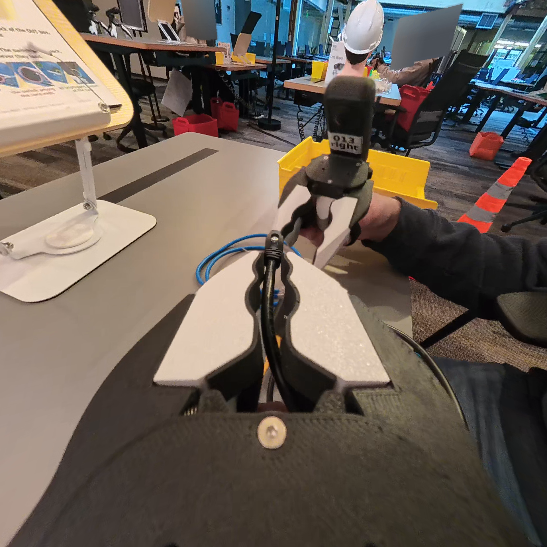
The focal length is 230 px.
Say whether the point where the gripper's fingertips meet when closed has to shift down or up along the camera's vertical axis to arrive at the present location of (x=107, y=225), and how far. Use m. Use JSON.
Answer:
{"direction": "up", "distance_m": 0.076}

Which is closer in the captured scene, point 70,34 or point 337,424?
point 337,424

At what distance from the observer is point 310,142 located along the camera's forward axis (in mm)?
570

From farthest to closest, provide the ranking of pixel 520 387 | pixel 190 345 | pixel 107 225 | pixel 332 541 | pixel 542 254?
1. pixel 107 225
2. pixel 542 254
3. pixel 520 387
4. pixel 190 345
5. pixel 332 541

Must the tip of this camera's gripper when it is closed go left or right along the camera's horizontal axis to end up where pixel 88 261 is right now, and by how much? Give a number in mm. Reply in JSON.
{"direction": "left", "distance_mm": 277}

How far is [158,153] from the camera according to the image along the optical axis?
0.677m

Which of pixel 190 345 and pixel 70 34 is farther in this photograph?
pixel 70 34

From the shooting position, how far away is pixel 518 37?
4.758 metres

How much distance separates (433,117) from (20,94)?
2.779 meters

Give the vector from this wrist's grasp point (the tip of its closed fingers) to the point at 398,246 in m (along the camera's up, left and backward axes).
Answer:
(0.030, -0.185, -0.197)

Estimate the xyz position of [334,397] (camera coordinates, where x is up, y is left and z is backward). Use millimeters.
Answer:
(-32, -16, -59)

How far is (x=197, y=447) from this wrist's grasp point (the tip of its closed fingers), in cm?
10.7

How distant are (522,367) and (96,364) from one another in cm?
162.4

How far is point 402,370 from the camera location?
0.214 feet

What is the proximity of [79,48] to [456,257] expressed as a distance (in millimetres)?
615

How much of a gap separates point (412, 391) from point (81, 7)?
11.078 feet

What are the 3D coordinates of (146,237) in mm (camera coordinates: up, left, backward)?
(63, 222, -400)

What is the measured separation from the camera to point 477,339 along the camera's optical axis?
1164 mm

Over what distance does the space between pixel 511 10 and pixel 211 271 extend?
27.559ft

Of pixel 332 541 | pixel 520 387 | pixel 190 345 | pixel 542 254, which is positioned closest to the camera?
pixel 332 541

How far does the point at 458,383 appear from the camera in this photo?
30.5cm

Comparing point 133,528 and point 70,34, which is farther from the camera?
point 70,34

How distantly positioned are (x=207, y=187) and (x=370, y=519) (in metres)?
0.599

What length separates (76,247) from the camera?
355 mm

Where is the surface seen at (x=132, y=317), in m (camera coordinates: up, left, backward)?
(-0.055, 0.177, -0.289)

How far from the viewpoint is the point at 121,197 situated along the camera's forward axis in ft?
1.590

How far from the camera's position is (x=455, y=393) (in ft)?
0.936
